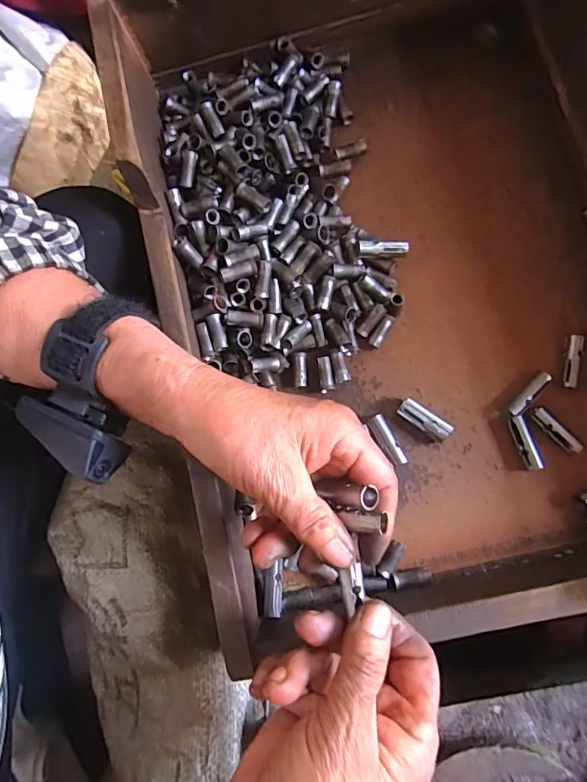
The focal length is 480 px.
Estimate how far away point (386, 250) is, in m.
0.34
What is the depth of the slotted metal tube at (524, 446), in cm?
31.9
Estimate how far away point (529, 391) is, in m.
0.32
